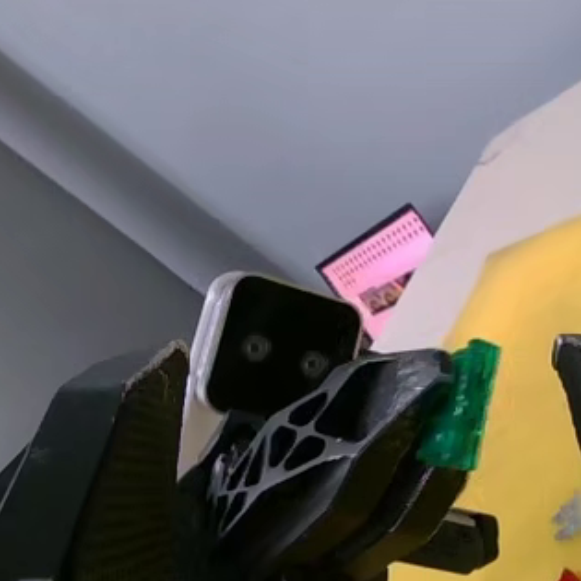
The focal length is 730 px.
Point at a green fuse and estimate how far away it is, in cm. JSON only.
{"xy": [458, 408], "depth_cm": 10.4}
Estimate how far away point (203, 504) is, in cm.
17.3
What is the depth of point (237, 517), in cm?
15.1
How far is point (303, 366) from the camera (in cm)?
21.1
